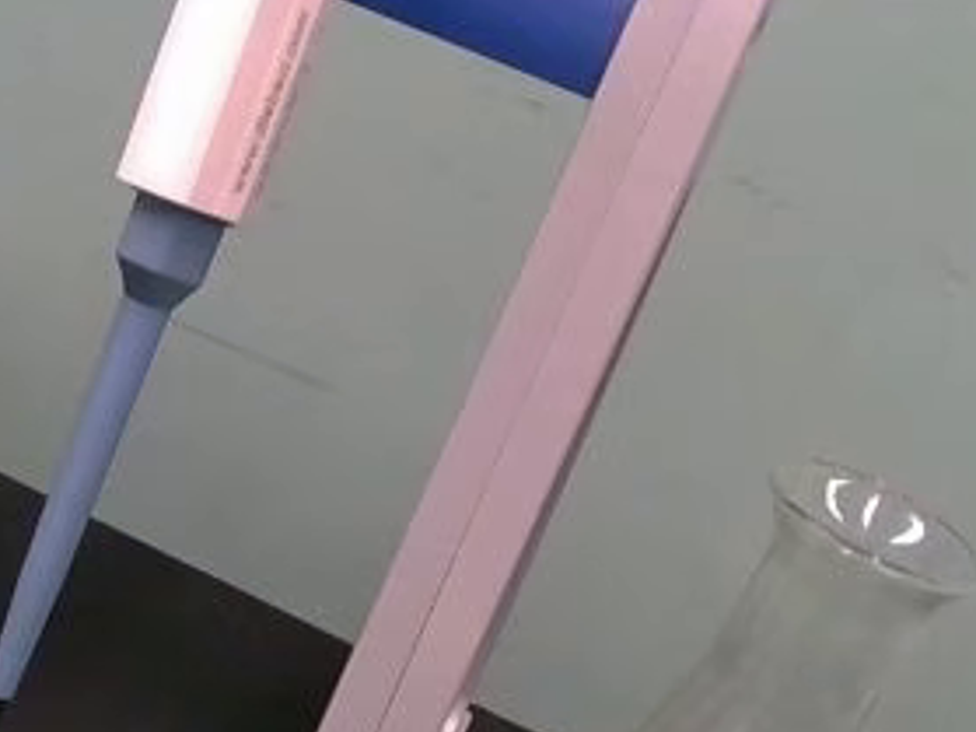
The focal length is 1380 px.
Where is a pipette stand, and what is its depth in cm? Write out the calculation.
Pixel: (397, 719)
Opposite edges: (469, 396), (578, 444)
Size in the image = √((578 − 469)² + (444 − 396)²) = 119 px
Physical size ≈ 2.1 cm
Distance = focal length × physical size / size in the image = 1380 × 2.1 / 119 = 24.4 cm
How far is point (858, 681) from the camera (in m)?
0.258
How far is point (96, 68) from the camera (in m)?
0.696
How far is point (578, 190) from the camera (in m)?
0.241
